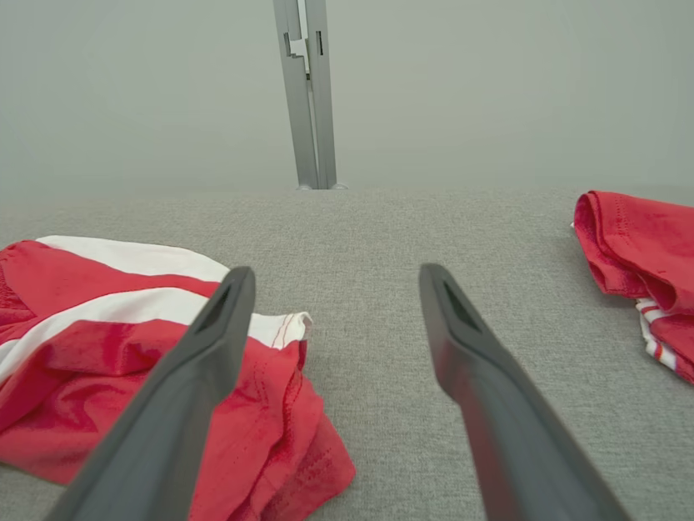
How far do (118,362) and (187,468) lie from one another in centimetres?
17.0

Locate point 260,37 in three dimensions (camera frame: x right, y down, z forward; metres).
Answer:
(-0.141, -0.364, 0.645)

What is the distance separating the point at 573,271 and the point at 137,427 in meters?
0.321

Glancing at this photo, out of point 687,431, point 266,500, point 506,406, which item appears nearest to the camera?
point 506,406

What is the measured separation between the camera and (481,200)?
0.424 metres

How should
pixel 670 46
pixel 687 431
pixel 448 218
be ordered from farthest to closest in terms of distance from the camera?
pixel 670 46 > pixel 448 218 > pixel 687 431

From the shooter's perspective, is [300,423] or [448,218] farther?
[448,218]

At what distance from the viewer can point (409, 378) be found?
0.790 ft

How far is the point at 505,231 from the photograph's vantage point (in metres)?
0.367

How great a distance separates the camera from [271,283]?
0.312 m

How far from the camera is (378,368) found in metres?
0.247

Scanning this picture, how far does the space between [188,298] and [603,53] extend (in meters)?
0.704

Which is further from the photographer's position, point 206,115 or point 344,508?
point 206,115

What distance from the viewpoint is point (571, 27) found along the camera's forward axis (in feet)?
1.989

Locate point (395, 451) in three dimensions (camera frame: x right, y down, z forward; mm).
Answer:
(24, 95, 209)

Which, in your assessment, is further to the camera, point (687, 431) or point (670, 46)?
point (670, 46)

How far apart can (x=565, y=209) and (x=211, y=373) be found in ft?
1.315

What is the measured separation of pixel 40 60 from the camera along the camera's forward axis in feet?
2.257

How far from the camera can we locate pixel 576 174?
730mm

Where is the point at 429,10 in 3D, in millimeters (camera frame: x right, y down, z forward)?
(124, -377, 608)

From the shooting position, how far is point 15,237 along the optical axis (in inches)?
15.78

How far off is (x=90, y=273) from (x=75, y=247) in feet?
0.159

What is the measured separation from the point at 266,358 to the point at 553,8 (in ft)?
2.202
